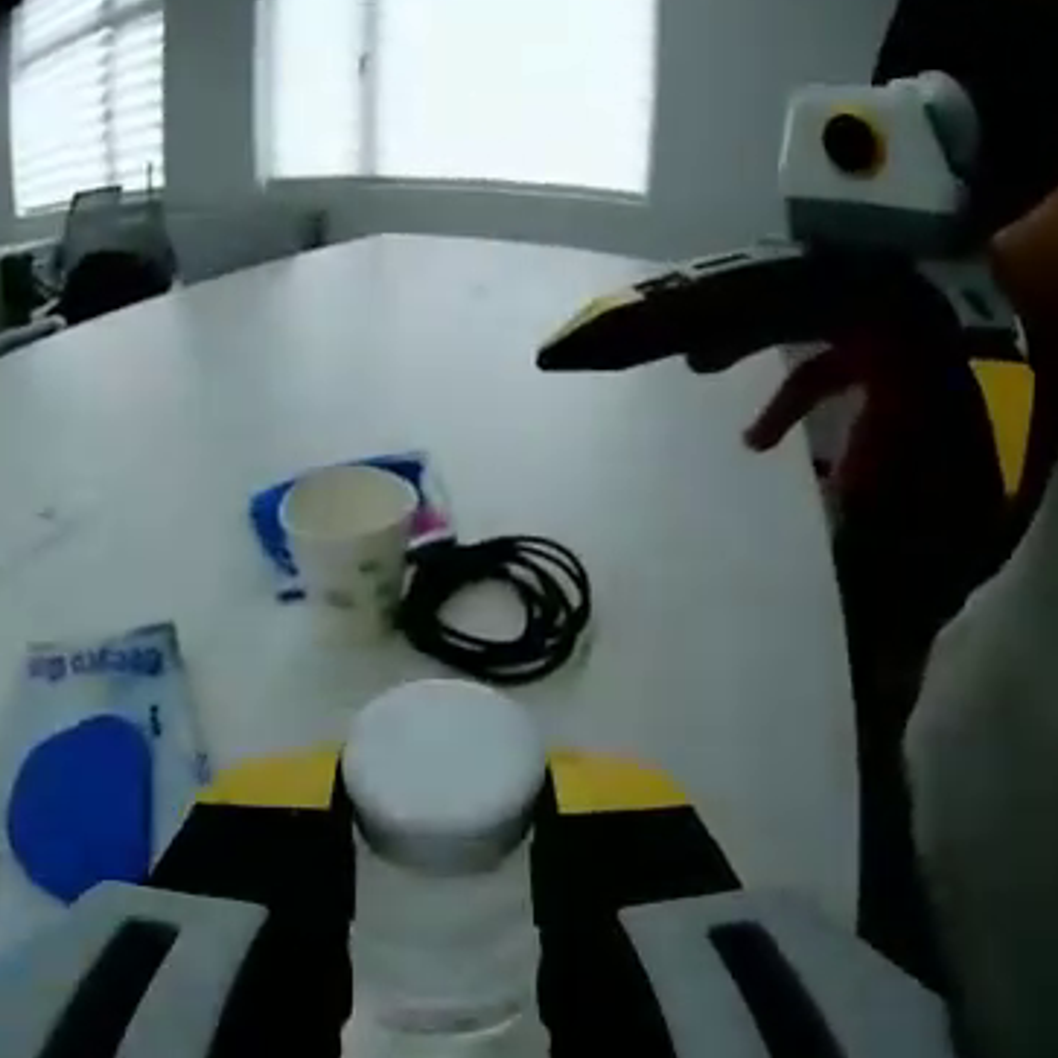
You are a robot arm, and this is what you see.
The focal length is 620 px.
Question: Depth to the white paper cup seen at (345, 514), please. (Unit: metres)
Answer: ~0.339 metres

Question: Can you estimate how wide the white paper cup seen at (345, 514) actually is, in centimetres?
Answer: ~6.4 centimetres

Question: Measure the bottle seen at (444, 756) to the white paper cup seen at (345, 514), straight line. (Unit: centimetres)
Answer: ~26.4 centimetres

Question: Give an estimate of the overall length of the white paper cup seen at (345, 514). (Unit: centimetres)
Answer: ~10.0 centimetres

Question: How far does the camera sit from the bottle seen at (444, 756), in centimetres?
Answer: ~8.5 centimetres

